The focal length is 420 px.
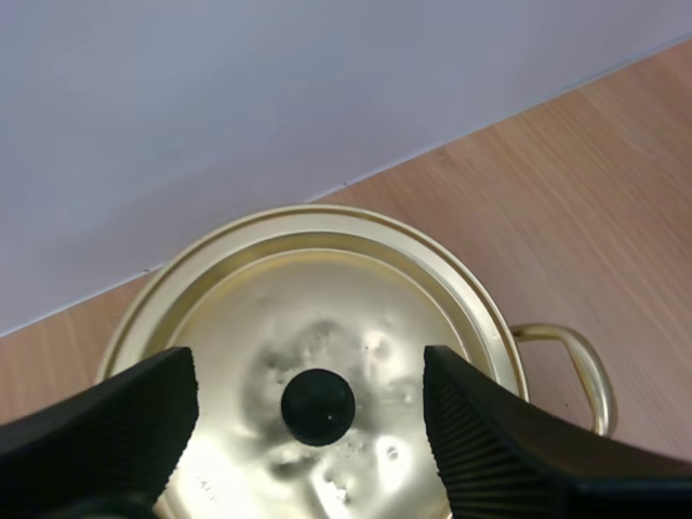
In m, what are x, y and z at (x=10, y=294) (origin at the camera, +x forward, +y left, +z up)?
(0.216, 0.178, -0.019)

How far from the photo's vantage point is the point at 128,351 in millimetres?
165

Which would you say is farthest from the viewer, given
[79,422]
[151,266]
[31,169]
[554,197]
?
[554,197]

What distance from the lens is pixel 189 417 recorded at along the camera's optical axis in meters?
0.118

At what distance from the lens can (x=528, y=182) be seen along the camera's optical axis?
0.295 m

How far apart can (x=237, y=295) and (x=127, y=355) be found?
4.8 centimetres

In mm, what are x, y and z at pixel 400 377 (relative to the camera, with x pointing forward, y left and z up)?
(171, -19, -48)

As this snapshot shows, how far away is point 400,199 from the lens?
0.287 m

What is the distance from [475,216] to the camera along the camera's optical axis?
0.283 m

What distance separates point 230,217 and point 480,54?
17.2 cm

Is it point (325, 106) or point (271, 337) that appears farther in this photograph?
point (325, 106)

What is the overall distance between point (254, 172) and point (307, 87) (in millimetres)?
59

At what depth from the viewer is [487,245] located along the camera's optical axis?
0.904 feet

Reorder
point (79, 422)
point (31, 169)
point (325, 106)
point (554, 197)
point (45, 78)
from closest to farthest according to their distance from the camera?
point (79, 422), point (45, 78), point (31, 169), point (325, 106), point (554, 197)

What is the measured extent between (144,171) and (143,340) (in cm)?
7.5

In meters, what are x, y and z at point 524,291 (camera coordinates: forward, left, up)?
(0.265, -0.108, -0.021)

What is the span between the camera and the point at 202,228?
0.250 m

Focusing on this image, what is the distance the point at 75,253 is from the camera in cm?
21.3

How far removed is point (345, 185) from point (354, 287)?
0.122 meters

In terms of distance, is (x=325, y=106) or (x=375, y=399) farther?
(x=325, y=106)

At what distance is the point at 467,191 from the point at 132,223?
208 mm

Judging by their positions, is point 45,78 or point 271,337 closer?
point 45,78

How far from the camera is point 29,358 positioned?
24.1cm
